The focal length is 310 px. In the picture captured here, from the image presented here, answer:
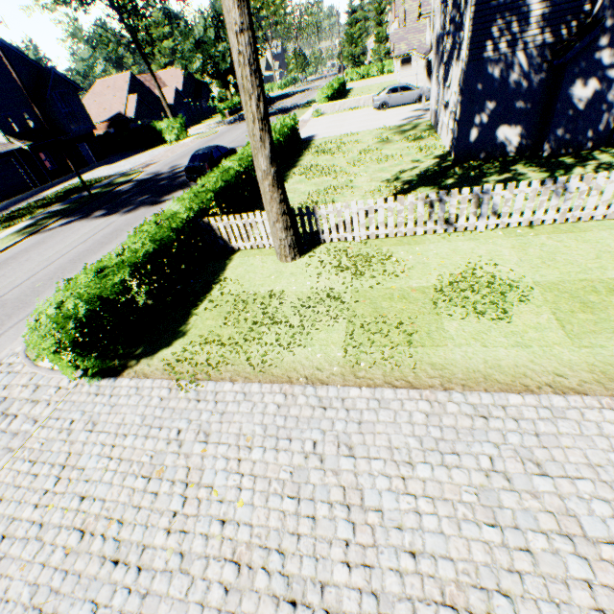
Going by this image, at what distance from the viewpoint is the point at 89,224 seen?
665 inches

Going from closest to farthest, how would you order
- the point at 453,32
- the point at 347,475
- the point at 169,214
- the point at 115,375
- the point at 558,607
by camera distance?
the point at 558,607
the point at 347,475
the point at 115,375
the point at 169,214
the point at 453,32

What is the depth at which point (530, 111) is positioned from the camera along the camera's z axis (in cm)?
1189

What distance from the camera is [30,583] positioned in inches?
163

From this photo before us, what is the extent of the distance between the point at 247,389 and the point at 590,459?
17.2ft

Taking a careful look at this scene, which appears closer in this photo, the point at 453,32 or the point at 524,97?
the point at 524,97

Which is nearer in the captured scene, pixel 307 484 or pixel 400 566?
pixel 400 566

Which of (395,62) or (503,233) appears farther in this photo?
(395,62)

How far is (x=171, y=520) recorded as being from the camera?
441 cm

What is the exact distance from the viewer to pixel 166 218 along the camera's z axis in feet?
32.2

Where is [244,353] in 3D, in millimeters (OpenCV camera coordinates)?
(-1385, 1025, 6766)

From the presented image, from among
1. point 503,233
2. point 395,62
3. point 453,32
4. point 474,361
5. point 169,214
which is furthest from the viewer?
point 395,62

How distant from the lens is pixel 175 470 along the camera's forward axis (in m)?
4.98

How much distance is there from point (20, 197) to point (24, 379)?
30.3 m

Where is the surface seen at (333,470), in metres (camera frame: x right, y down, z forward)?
(0.39, 2.41, 4.52)

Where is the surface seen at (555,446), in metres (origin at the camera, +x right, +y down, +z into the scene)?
(3.41, 1.91, 4.21)

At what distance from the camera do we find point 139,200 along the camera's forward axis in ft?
62.0

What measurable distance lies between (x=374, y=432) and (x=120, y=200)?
21.8 m

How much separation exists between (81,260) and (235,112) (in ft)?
152

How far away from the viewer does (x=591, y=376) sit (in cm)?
488

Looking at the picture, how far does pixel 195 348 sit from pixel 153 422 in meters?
1.87

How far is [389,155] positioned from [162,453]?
54.4 ft

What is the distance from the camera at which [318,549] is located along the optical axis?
383 centimetres
